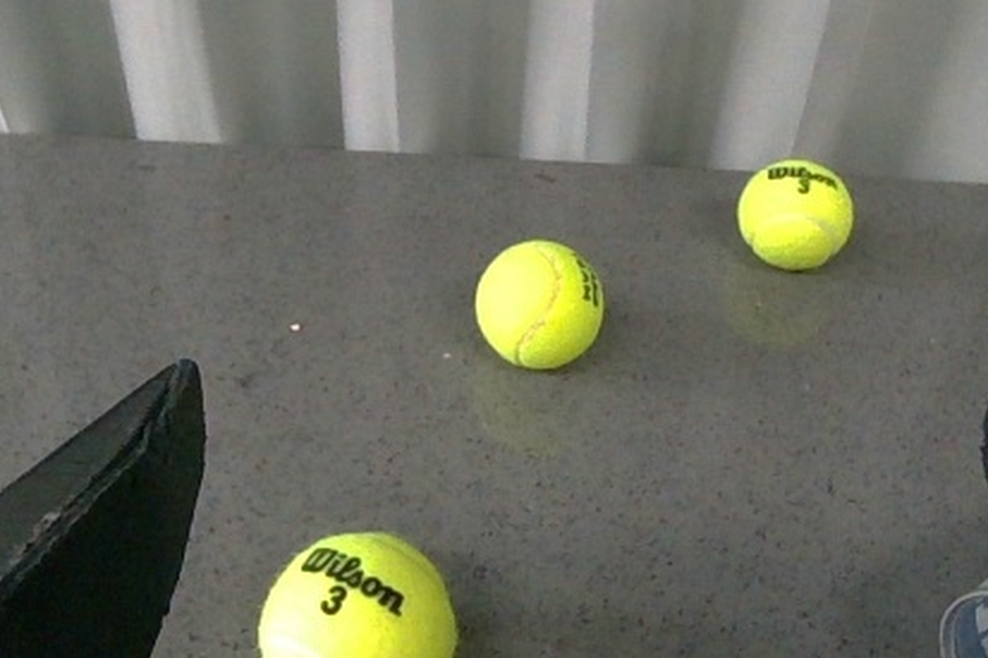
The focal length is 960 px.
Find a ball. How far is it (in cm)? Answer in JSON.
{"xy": [360, 625], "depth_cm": 30.9}
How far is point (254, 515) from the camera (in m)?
0.416
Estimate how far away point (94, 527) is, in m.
0.077
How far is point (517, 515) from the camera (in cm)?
42.5
